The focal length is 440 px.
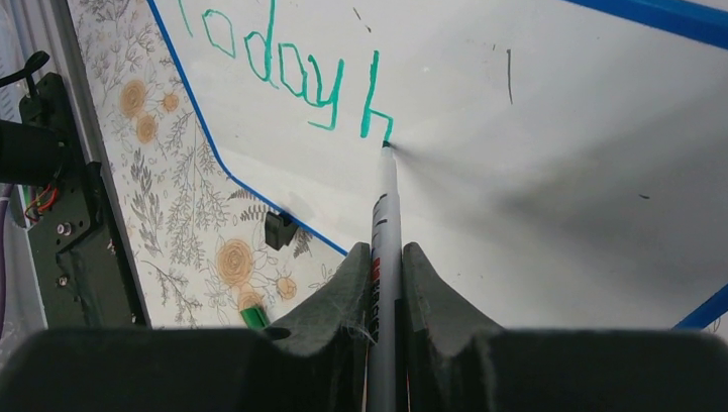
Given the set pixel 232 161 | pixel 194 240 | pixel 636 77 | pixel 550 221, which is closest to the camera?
pixel 636 77

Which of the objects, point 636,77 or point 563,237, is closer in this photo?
point 636,77

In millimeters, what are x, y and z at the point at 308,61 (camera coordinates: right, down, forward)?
(-24, -63, 191)

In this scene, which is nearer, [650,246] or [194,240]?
[650,246]

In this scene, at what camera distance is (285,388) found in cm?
4.5

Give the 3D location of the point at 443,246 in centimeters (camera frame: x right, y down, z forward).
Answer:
(4.1, 2.1, 22.1)

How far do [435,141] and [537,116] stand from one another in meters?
0.047

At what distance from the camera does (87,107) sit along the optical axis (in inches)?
19.84

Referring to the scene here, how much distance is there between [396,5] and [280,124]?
0.393 feet

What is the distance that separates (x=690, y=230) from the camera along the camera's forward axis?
12.4 centimetres

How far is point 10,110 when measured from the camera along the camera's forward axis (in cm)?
55.4

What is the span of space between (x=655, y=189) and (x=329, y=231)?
0.205 m

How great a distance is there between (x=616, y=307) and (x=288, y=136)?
0.597 feet

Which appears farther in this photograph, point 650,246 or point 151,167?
point 151,167

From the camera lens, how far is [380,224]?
0.478 feet

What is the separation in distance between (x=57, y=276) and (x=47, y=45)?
0.272m

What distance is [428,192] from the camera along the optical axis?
199mm

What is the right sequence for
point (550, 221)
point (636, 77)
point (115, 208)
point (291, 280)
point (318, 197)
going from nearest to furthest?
point (636, 77), point (550, 221), point (318, 197), point (291, 280), point (115, 208)

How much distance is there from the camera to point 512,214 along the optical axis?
0.172 metres

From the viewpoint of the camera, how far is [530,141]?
0.470ft

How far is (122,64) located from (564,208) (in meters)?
0.476

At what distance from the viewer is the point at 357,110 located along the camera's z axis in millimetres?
192

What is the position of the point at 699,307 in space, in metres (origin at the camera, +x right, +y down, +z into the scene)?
(0.111, 0.034, 0.137)
